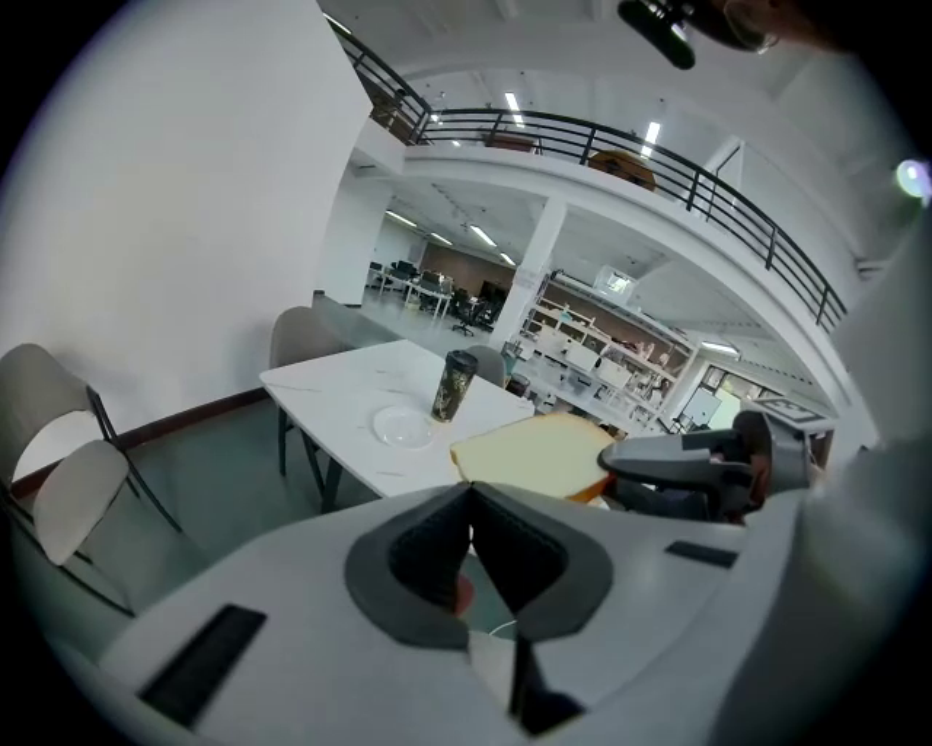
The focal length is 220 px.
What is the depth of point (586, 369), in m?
2.254
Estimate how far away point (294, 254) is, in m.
1.005
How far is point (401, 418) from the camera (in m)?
0.528
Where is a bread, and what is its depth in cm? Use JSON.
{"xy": [548, 455], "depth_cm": 16.2}
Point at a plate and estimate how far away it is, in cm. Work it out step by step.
Pixel: (405, 429)
Edges: (375, 420), (433, 433)
Size in pixels = √((433 − 375)² + (433 − 420)²) = 59 px
True size ≈ 14.3 cm
Distance = focal length × true size / size in pixels = 220 × 14.3 / 59 = 53.3 cm
